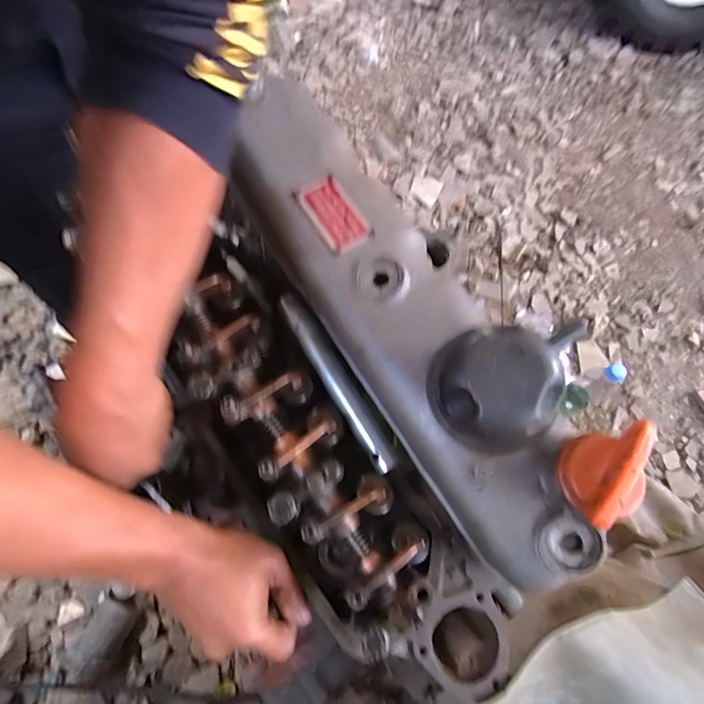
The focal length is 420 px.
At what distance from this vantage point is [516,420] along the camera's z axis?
0.232 metres

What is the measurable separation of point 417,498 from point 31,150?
1.746ft

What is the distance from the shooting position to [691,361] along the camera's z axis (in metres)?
1.032

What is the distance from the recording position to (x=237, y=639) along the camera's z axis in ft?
0.894

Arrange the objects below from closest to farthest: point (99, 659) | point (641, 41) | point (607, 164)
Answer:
point (99, 659)
point (607, 164)
point (641, 41)

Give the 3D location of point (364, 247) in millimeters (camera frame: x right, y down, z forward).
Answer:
(10, -76, 317)

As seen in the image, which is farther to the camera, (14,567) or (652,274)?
(652,274)

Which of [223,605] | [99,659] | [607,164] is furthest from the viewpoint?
[607,164]

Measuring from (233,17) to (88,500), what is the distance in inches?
10.53

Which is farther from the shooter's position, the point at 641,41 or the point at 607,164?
the point at 641,41

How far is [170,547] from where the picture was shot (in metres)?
0.273

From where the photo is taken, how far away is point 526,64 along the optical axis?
1.597 meters

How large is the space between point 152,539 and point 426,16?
2.057 metres

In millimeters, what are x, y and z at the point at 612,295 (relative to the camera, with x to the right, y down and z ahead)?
(711, -150, 1118)

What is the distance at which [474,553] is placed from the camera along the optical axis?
12.67 inches

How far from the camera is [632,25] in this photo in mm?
1573

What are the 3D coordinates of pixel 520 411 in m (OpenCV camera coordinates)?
(0.097, 0.035, 0.231)

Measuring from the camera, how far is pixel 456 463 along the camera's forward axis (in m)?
0.273

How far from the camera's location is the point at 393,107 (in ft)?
4.888

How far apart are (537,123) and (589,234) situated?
52.3 centimetres

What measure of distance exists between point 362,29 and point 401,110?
0.431 meters

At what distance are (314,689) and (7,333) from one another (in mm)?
1129

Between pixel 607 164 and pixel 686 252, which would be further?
pixel 607 164
